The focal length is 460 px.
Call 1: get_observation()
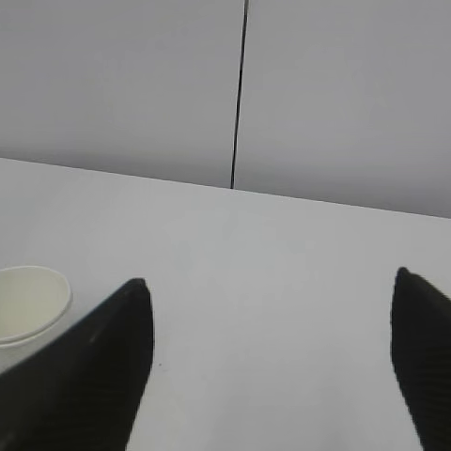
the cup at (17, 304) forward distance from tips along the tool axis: 191 millimetres
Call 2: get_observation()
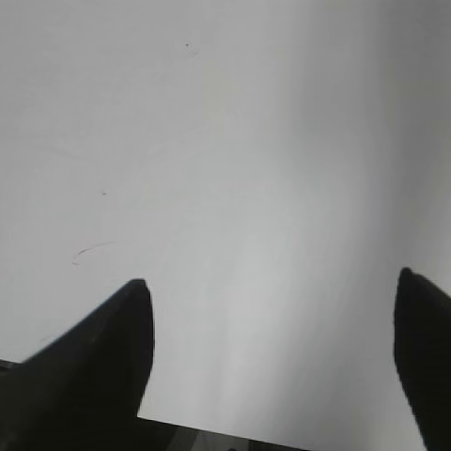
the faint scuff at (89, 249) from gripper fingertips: 259 millimetres
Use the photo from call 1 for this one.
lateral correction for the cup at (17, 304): left: 187 millimetres
